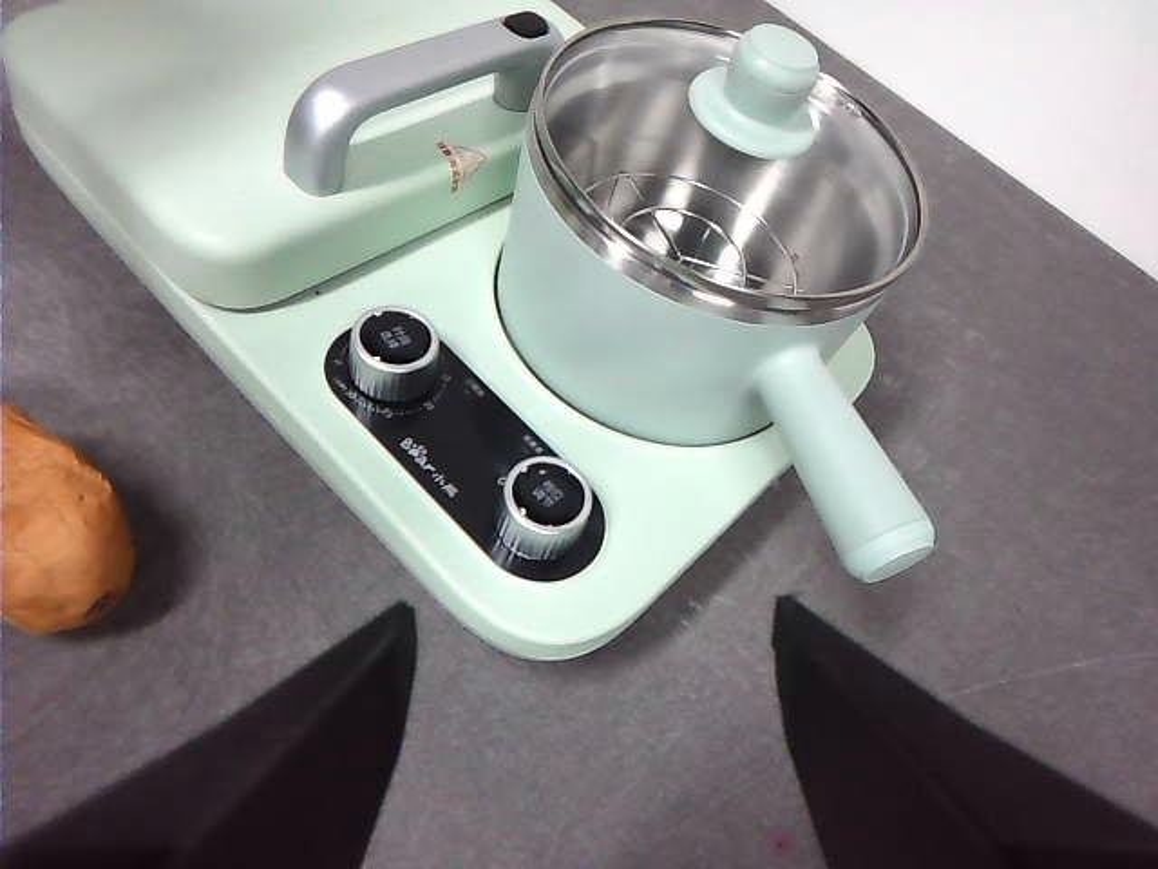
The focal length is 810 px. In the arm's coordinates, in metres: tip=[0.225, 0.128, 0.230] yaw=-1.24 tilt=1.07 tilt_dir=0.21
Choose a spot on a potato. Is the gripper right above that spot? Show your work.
Potato: pixel (69, 560)
Spot straight below the gripper: below the picture
Error right in the picture ≈ -0.142 m
Error up in the picture ≈ 0.083 m
Picture right, in the arm's axes = (cos(yaw), sin(yaw)) = (cos(-1.24), sin(-1.24)) = (0.325, -0.946)
Picture up, in the arm's axes = (-sin(yaw), cos(yaw)) = (0.946, 0.325)
Move = error right * picture right + error up * picture up = -0.142 * (0.325, -0.946) + 0.083 * (0.946, 0.325) = (0.032, 0.161) m
Goal = tip + move = (0.225, 0.128) + (0.032, 0.161) = (0.257, 0.289) m
Distance to move = sqrt(0.032^2 + 0.161^2) = 0.164 m
Lined up (within 0.02 m)? 0.164 >= 0.02, so no
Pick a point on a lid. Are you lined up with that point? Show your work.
Lid: pixel (749, 216)
Spot straight below the gripper: below the picture
Error right in the picture ≈ 0.091 m
Error up in the picture ≈ 0.252 m
Picture right, in the arm's axes = (cos(yaw), sin(yaw)) = (cos(-1.24), sin(-1.24)) = (0.325, -0.946)
Picture up, in the arm's axes = (-sin(yaw), cos(yaw)) = (0.946, 0.325)
Move = error right * picture right + error up * picture up = 0.091 * (0.325, -0.946) + 0.252 * (0.946, 0.325) = (0.268, -0.004) m
Goal = tip + move = (0.225, 0.128) + (0.268, -0.004) = (0.493, 0.124) m
Distance to move = sqrt(0.268^2 + (-0.004)^2) = 0.268 m
Lined up (within 0.02 m)? 0.268 >= 0.02, so no
